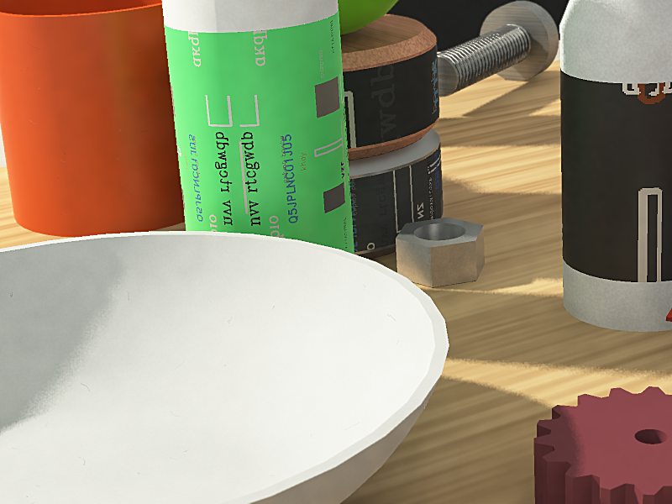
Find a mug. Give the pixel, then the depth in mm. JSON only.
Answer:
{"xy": [88, 117], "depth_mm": 493}

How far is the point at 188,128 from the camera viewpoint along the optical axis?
39.3 cm

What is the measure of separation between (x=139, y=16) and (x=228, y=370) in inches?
6.71

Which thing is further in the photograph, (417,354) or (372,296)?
(372,296)

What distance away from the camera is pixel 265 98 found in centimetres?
38.1

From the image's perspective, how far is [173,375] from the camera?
37.0 cm

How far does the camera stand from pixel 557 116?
0.627 m

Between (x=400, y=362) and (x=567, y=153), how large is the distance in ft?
0.336

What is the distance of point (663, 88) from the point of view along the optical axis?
0.373 meters

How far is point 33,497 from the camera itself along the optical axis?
0.321m

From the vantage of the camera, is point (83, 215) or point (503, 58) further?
point (503, 58)

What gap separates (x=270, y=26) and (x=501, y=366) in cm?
11.1

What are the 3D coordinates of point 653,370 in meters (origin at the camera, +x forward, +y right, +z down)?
(0.372, 0.084, 0.032)

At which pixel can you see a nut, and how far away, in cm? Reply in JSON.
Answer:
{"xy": [440, 252], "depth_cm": 43.6}

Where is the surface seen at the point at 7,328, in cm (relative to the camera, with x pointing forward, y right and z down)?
(37.7, -8.8, 2.0)

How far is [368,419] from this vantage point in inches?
12.61

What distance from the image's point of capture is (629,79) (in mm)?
373

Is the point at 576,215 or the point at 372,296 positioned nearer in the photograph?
the point at 372,296

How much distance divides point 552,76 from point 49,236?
0.295 meters
